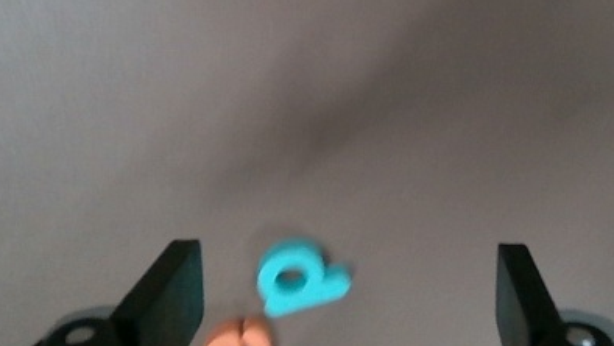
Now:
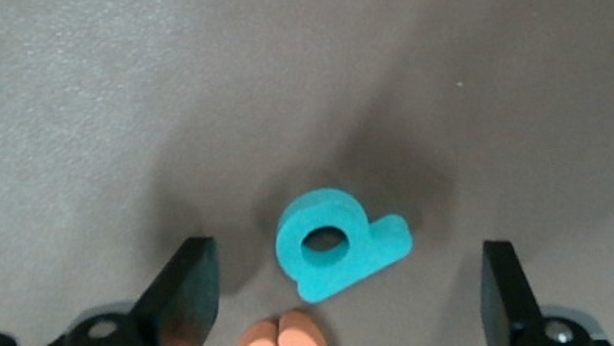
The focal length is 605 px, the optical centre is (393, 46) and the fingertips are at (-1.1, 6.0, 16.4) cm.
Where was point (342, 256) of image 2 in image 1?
[300, 290]
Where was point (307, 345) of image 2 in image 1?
[260, 343]
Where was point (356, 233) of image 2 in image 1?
[313, 277]
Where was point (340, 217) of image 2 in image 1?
[306, 265]
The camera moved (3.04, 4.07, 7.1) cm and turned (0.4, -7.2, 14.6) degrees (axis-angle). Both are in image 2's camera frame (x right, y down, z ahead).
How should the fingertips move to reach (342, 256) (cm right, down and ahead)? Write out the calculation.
Match in image 1: (300, 290)
Lens distortion: small
With the camera's turn undone = (300, 290) rotated by (-0.4, 7.2, -14.6) degrees = (440, 300)
Disparity in x = 440 - 342 = 98 px
Pixels from centre = 440 - 393 = 47 px
Depth = (focal length · move right - pixels from centre · move ahead) / disparity = (605 · 3.04 - 47 · 7.1) / 98 = (1839.2 - 333.7) / 98 = 1505.5 / 98 = 15.4 cm
Right of the camera = (x - centre x) · depth / focal length = (342 - 393) · 15.4 / 605 = -1.3 cm
Down from the camera = (y - centre y) · depth / focal length = (256 - 46) · 15.4 / 605 = 5.3 cm
Offset = (right, down, depth) - fingertips = (-1.3, 5.3, 15.4) - (-1.1, 6.0, 16.4) = (-0.2, -0.7, -1.0) cm
Between the fingers? yes
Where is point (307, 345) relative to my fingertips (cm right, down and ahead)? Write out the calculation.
Match in image 1: (260, 343)
Lens distortion: small
With the camera's turn undone = (260, 343) rotated by (-0.4, 7.2, -14.6) degrees = (415, 359)
Disparity in x = 415 - 307 = 108 px
Pixels from centre = 415 - 393 = 22 px
Depth = (focal length · move right - pixels from centre · move ahead) / disparity = (605 · 3.04 - 22 · 7.1) / 108 = (1839.2 - 156.2) / 108 = 1683 / 108 = 15.6 cm
Right of the camera = (x - centre x) · depth / focal length = (307 - 393) · 15.6 / 605 = -2.2 cm
Down from the camera = (y - centre y) · depth / focal length = (345 - 46) · 15.6 / 605 = 7.7 cm
Offset = (right, down, depth) - fingertips = (-2.2, 7.7, 15.6) - (-1.1, 6.0, 16.4) = (-1.1, 1.7, -0.8) cm
Between the fingers? maybe
